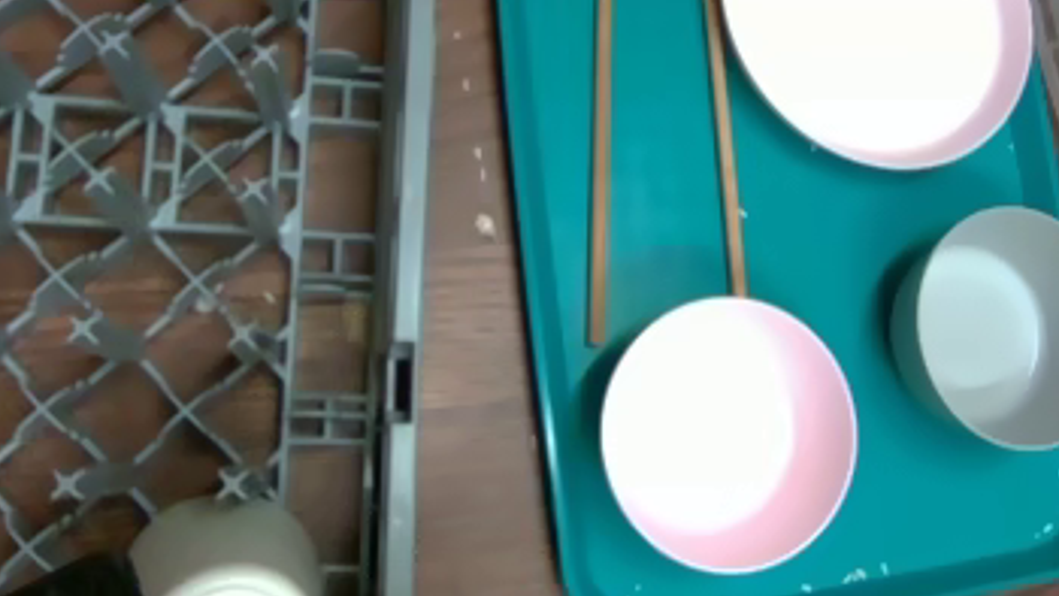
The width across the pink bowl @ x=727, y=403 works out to 117 mm.
